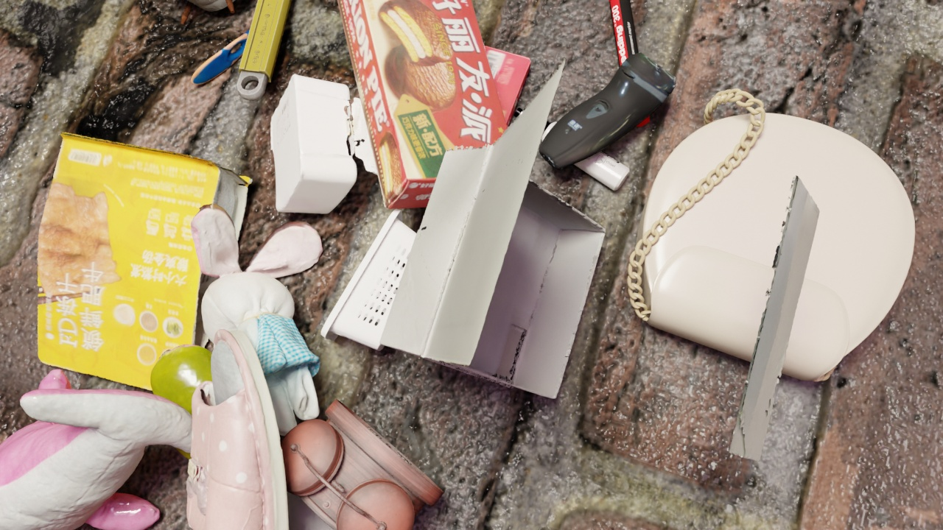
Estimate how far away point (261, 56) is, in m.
0.71
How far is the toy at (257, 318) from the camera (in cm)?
60.3
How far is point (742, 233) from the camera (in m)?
0.53
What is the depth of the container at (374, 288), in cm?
61.4
